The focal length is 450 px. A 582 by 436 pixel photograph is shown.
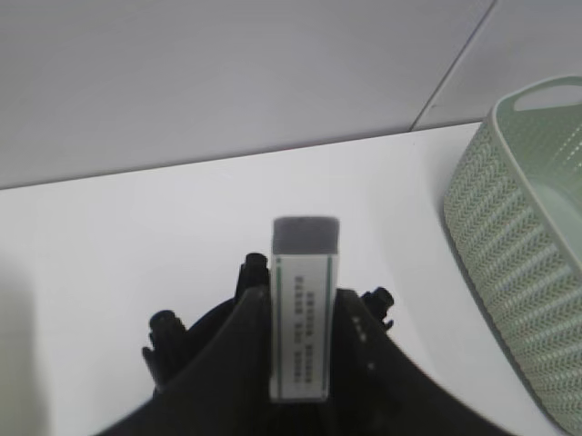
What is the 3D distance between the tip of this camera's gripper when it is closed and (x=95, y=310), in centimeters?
16.3

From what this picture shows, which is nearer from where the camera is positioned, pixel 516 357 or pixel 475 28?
pixel 516 357

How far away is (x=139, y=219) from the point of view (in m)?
0.274

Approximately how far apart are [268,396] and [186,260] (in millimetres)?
170

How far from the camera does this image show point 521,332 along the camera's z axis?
0.834 feet

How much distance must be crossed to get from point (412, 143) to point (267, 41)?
170 millimetres

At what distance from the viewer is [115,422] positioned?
216 mm

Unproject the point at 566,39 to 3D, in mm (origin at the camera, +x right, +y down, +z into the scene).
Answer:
(212, -125, 345)

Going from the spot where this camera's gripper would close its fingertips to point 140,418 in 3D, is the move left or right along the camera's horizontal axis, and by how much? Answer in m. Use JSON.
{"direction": "left", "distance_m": 0.024}

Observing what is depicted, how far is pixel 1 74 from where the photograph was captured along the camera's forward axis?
0.667ft

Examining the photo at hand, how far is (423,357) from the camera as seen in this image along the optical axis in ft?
0.875

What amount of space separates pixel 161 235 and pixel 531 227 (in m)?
0.206

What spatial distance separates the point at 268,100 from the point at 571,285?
19.4 cm

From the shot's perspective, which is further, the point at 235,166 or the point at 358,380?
the point at 235,166

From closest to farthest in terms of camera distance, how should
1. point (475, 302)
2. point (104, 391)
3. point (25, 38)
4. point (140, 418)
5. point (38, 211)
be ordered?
point (140, 418) < point (25, 38) < point (104, 391) < point (38, 211) < point (475, 302)

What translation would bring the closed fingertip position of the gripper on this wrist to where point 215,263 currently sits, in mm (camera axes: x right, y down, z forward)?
(-48, 2, 148)

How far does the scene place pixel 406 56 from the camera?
0.299 m

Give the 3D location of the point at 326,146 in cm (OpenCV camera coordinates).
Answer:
(2.7, -4.3, 34.2)

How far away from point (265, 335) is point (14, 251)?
0.701 ft

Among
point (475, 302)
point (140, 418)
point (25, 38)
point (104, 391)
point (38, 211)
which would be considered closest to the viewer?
point (140, 418)

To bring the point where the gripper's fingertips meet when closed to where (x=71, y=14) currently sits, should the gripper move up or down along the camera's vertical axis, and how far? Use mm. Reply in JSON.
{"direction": "up", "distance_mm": 115}

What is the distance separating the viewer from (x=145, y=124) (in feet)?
0.862

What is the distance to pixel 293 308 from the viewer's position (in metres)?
0.110

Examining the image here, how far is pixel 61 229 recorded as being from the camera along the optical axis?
0.857ft

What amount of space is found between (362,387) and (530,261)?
197mm

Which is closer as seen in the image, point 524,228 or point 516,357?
point 524,228

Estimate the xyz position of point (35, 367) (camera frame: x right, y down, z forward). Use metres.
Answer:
(-0.125, 0.081, 0.221)
